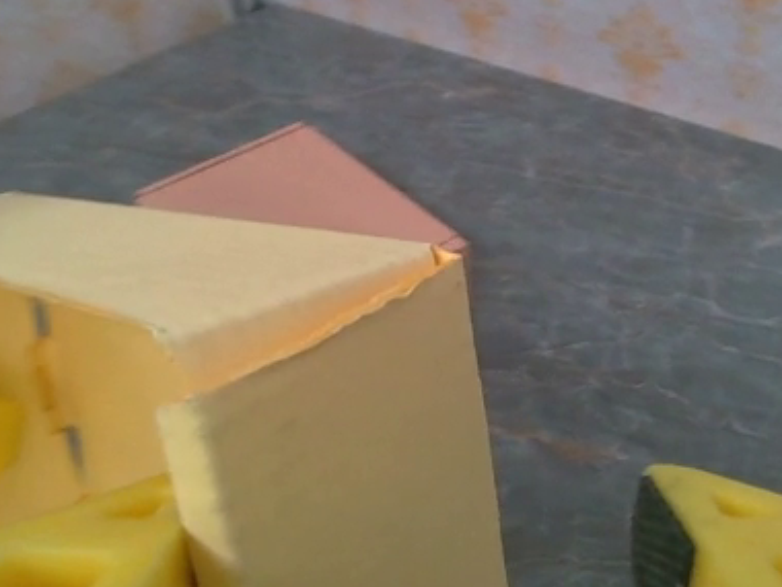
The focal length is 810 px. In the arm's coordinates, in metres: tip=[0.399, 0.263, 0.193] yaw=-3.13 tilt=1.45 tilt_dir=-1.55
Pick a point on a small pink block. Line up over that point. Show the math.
Small pink block: at (293, 178)
Spot straight below the gripper: (443, 504)
Error right in the picture ≈ -0.087 m
Error up in the picture ≈ 0.293 m
Picture right, in the arm's axes = (cos(yaw), sin(yaw)) = (cos(-3.13), sin(-3.13)) = (-1.000, -0.012)
Picture up, in the arm's axes = (-sin(yaw), cos(yaw)) = (0.012, -1.000)
Move = error right × picture right + error up × picture up = -0.087 × (-1.000, -0.012) + 0.293 × (0.012, -1.000) = (0.091, -0.292) m
Target = tip + move = (0.399, 0.263) + (0.091, -0.292) = (0.490, -0.029) m
Length of the move = √(0.091² + (-0.292)²) = 0.306 m
Already lined up (within 0.02 m)? 0.306 ≥ 0.02, so no
